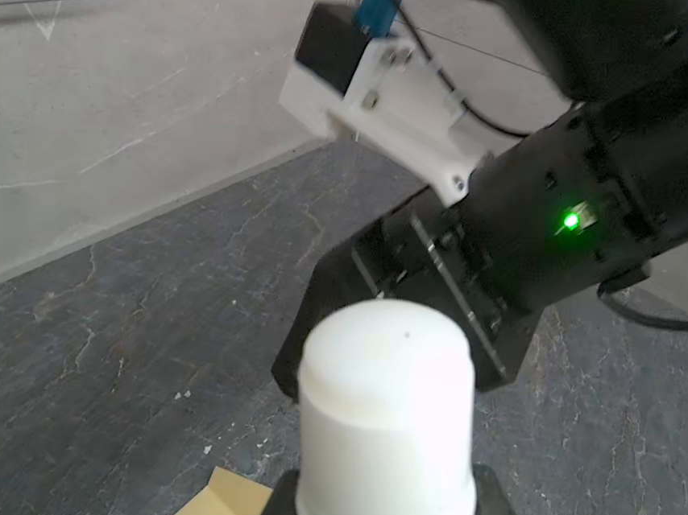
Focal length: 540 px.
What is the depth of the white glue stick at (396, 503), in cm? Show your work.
True span ≈ 2.3 cm
Endpoints: (296, 503), (474, 503)
Span in pixels = 474 - 296 = 178 px
Depth = focal length * true span / span in pixels = 540 * 2.3 / 178 = 7.0 cm
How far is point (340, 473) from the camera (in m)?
0.065
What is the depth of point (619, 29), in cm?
13.9
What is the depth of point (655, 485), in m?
0.444
